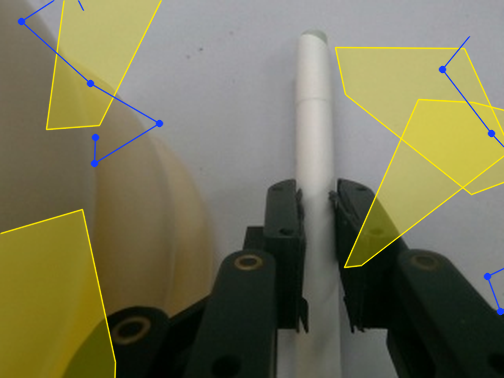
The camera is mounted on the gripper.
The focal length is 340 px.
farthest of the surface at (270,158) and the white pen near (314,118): The surface at (270,158).
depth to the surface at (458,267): 4.3 in.
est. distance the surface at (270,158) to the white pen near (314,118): 1.2 in.
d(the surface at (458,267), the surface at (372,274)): 2.3 in.
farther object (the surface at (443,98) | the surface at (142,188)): The surface at (443,98).
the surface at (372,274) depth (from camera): 2.8 in.
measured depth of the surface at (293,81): 5.4 in.
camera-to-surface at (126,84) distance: 5.8 in.
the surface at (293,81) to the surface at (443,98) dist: 2.3 in.
